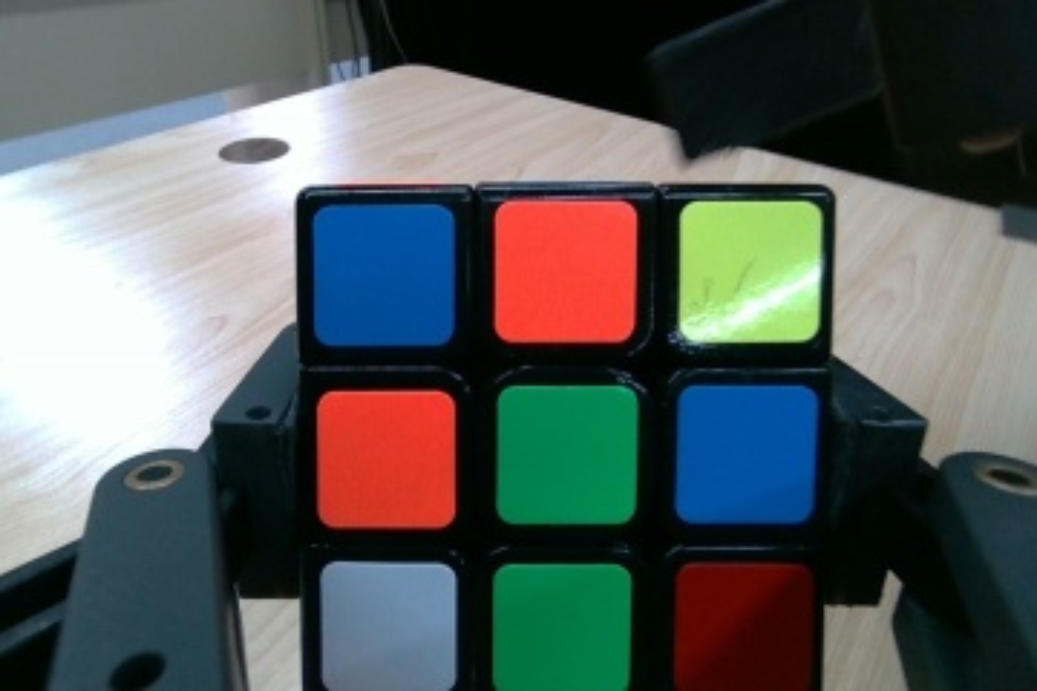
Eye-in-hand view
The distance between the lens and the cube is 6.8 centimeters.
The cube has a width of 1.5 centimeters.
